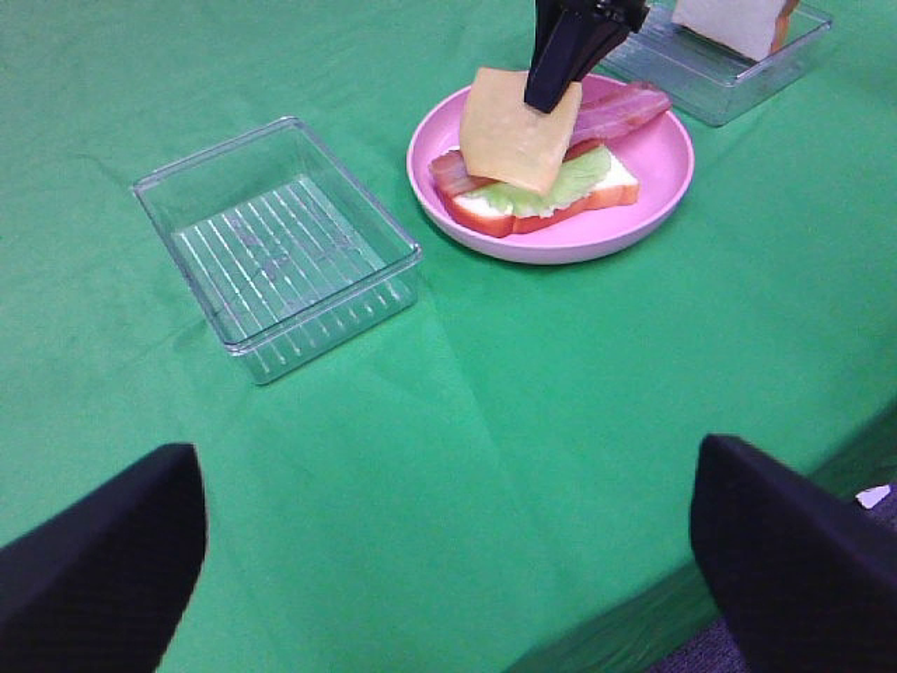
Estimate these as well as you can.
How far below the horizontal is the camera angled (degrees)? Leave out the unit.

52

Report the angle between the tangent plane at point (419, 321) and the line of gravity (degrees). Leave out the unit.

90

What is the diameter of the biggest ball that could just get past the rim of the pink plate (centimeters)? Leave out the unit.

20.1

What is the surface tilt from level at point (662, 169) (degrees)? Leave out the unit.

36

